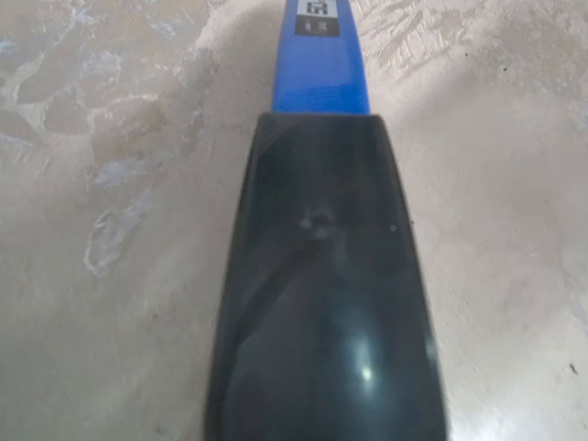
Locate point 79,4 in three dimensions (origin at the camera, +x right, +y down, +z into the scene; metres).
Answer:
(-0.089, -0.085, 0.151)

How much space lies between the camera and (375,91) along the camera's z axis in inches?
6.46

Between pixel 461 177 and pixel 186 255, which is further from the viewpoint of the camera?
pixel 461 177

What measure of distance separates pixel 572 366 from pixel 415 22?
159 mm

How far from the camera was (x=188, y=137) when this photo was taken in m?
0.147

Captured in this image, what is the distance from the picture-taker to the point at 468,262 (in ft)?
0.504

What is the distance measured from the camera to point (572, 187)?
0.558ft

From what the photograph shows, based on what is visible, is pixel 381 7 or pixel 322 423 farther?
pixel 381 7

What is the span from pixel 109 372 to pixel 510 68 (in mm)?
214

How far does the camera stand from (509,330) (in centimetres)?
15.0

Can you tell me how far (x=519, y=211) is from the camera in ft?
0.533

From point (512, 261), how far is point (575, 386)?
49 mm

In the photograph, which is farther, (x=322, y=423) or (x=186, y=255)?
(x=186, y=255)

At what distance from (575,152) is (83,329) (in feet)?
0.728

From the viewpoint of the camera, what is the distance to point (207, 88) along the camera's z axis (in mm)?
152

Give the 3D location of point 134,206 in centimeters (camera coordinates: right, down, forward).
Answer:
(-5.8, -0.5, 13.8)

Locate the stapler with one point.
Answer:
(321, 62)

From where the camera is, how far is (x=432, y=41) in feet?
0.576
